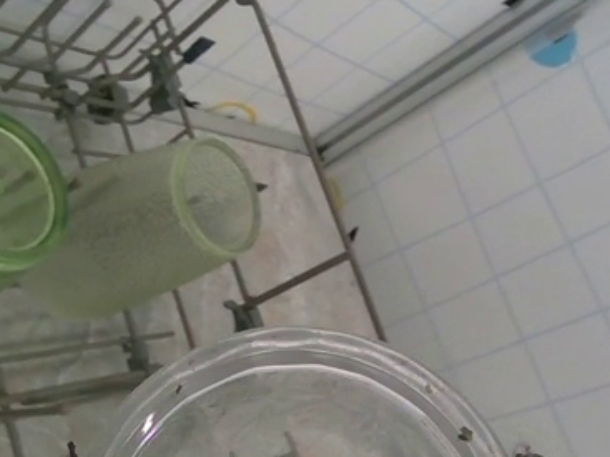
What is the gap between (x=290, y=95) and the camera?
396mm

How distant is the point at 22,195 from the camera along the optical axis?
25.0 cm

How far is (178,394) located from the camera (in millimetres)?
92

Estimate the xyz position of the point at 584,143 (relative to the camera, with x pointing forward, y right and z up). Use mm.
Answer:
(661, 278, 84)

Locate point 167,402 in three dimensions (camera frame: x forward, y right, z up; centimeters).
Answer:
(9.1, -2.0, -2.5)

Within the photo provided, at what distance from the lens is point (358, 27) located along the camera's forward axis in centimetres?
62.1

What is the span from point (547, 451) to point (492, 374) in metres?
0.094

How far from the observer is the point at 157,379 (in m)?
0.092

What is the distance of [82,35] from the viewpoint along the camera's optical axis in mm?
481

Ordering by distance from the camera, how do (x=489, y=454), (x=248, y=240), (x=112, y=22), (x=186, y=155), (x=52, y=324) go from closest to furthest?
(x=489, y=454), (x=186, y=155), (x=248, y=240), (x=52, y=324), (x=112, y=22)

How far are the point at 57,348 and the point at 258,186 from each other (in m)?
0.291

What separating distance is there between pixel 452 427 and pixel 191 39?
0.499 meters

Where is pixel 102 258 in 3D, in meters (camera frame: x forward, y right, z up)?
(0.302, -0.095, -0.014)

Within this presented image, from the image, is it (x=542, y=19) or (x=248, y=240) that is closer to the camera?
(x=248, y=240)

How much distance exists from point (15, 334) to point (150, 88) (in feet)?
0.608

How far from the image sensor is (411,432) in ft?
0.307

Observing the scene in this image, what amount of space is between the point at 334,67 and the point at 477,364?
0.352 m

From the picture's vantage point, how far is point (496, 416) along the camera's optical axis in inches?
27.37

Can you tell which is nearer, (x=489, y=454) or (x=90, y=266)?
(x=489, y=454)

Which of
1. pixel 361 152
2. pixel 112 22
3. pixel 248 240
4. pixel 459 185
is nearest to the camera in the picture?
pixel 248 240

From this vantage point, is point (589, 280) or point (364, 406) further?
point (589, 280)

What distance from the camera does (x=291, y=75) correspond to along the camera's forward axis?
657 mm

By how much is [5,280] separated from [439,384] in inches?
7.65
